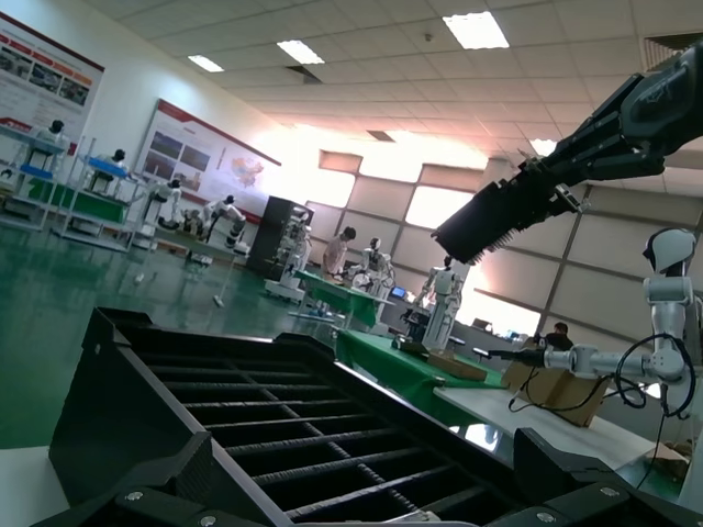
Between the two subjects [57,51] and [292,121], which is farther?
[292,121]

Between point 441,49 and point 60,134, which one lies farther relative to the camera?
point 60,134

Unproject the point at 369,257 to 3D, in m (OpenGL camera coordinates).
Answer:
(0.309, 0.060, -6.386)

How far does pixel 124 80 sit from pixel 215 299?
13.400 ft

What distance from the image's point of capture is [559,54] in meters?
4.135

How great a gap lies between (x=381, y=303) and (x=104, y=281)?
10.991 ft

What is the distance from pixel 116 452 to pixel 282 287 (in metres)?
6.334

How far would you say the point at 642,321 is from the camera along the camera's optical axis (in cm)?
590.0

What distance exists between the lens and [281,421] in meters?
0.415

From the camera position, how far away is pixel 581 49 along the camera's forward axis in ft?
13.025

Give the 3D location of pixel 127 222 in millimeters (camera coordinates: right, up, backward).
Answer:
(-3345, 595, -6498)

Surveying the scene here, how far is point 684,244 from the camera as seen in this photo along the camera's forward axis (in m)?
1.623

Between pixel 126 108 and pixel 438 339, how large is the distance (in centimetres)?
593.4

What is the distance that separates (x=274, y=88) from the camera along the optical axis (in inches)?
283.04

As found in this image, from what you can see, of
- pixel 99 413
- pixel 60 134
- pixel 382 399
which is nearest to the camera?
pixel 99 413

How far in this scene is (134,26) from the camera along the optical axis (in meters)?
6.492

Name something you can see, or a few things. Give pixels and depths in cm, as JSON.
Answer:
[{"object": "tray", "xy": [166, 396], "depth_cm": 33.4}]

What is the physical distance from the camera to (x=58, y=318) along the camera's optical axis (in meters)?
2.973
